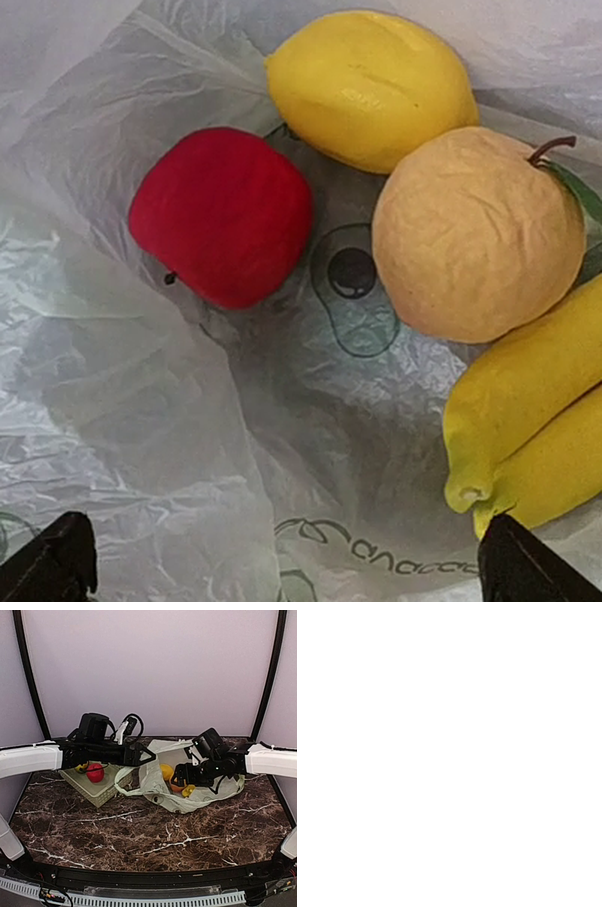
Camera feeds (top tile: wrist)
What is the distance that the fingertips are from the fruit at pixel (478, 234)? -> About 10 centimeters.
